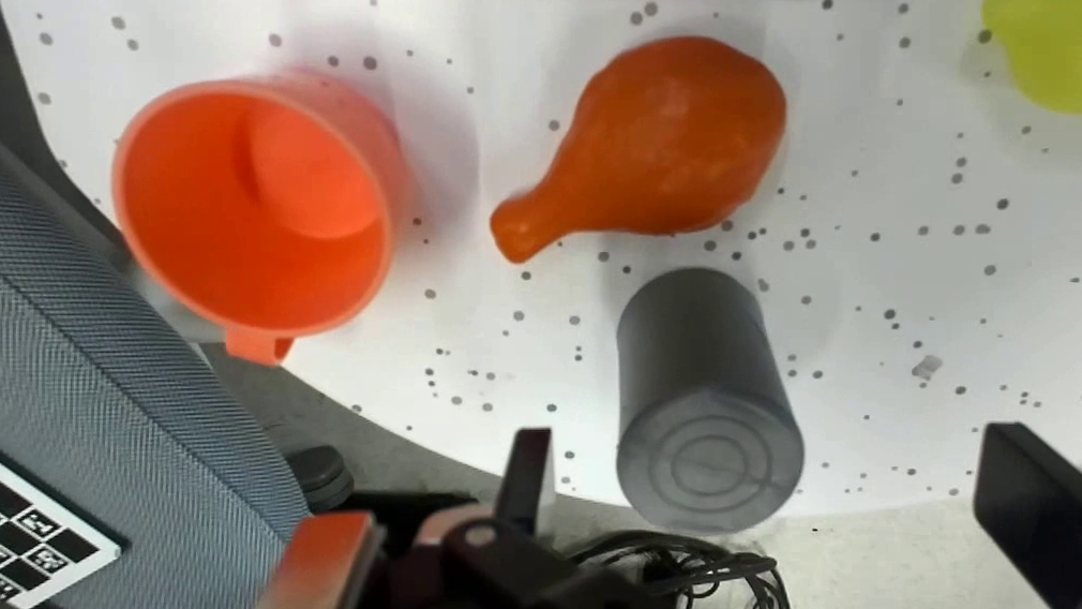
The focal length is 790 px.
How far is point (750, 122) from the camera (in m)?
0.172
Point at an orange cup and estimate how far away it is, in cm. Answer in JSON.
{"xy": [258, 161], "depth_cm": 19.9}
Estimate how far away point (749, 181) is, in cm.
18.1
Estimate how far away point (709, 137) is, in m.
0.172
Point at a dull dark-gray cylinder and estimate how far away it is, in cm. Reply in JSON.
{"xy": [710, 442], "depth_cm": 17.4}
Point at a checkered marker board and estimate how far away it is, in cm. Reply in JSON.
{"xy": [25, 547], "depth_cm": 40.9}
